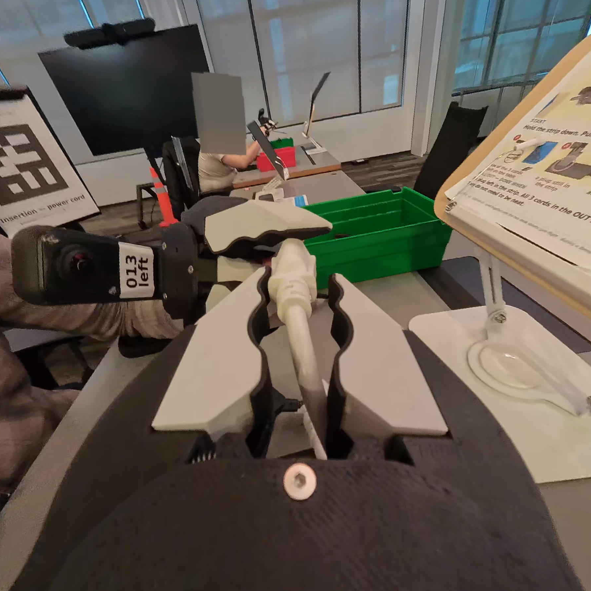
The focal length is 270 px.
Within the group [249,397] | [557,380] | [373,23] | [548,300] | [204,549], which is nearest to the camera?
[204,549]

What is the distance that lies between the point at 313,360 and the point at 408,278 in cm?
45.0

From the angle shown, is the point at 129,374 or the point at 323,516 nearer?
the point at 323,516

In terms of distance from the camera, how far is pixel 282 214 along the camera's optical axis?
14.3 centimetres

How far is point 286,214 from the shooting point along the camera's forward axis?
142 millimetres

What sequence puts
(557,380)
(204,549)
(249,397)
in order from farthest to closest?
(557,380), (249,397), (204,549)

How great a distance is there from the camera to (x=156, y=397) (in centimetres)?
6.9

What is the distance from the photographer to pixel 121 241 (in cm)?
18.9

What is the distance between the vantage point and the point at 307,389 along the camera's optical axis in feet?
0.315

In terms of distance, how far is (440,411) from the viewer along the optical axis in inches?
2.58

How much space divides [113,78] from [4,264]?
3882 millimetres

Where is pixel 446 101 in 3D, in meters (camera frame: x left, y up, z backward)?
(-2.412, 3.070, -4.240)

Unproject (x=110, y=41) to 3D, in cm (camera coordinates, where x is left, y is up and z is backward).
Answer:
(186.6, 257.7, -276.7)

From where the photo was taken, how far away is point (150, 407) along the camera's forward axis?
6.7cm

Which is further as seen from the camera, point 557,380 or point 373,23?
point 373,23

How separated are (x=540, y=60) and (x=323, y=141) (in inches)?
145.07

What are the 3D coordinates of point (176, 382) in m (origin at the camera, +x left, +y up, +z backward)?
(0.033, -0.024, -0.073)

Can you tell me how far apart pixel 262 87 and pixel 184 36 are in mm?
1739

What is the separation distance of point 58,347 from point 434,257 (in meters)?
2.253

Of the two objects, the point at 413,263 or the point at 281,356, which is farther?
the point at 413,263

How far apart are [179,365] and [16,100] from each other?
0.972 meters

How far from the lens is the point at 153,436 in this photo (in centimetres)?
6.1

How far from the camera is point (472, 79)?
14.391 ft
